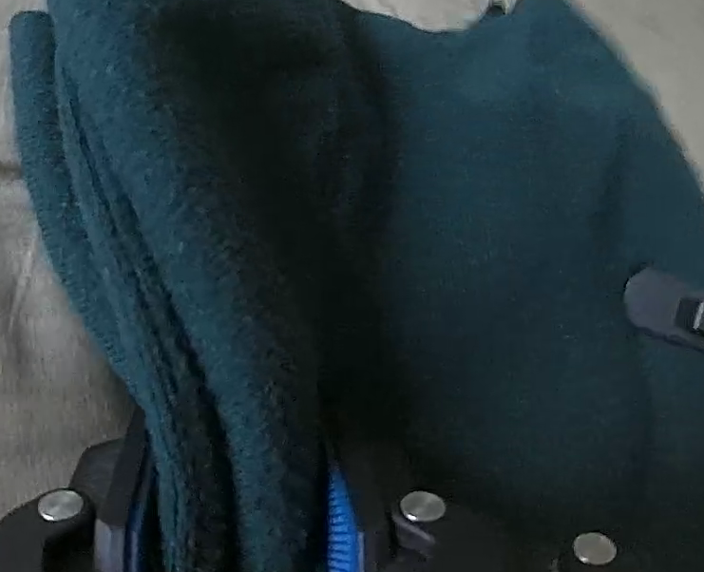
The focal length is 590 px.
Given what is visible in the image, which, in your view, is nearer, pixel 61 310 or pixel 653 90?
pixel 61 310

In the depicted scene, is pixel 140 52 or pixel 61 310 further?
pixel 61 310

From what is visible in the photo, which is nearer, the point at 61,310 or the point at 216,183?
the point at 216,183

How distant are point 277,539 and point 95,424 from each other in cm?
5.3

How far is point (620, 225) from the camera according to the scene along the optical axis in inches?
7.46

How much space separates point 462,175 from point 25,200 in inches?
4.81

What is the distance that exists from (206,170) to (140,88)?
0.019 m

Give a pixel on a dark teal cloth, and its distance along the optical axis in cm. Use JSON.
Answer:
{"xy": [331, 179], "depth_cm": 14.8}

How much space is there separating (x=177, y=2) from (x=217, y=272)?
63mm

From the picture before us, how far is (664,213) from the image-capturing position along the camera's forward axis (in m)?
0.194

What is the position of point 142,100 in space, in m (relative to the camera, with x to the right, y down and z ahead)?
(-0.036, -0.032, 0.093)

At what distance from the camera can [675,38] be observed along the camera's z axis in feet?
1.969

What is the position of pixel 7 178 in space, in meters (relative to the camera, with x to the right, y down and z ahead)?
(-0.083, -0.026, 0.122)

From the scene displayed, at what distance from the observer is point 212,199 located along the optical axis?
93mm

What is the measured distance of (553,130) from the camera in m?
0.193

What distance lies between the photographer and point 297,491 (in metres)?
0.087

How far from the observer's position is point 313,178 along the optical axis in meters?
0.144

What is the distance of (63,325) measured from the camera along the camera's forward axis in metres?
0.118
